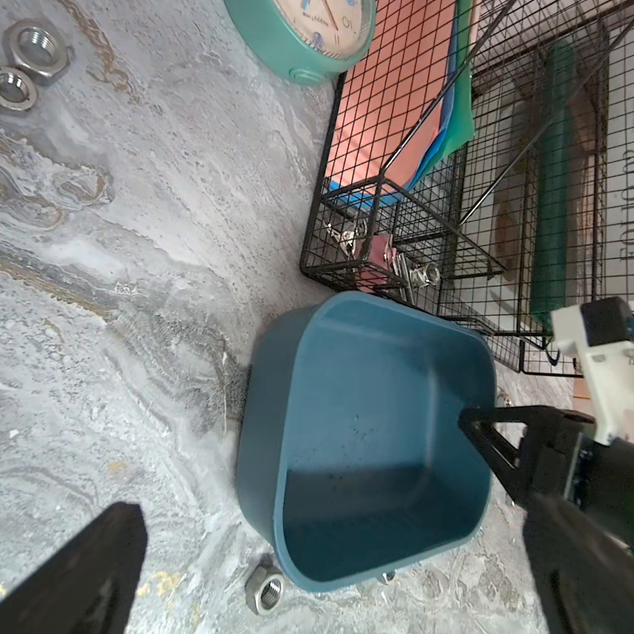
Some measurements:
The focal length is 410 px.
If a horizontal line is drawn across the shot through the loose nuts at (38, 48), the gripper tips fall below it.
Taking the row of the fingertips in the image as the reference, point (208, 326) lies above it.
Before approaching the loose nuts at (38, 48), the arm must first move 14.4 cm left and 9.4 cm up.
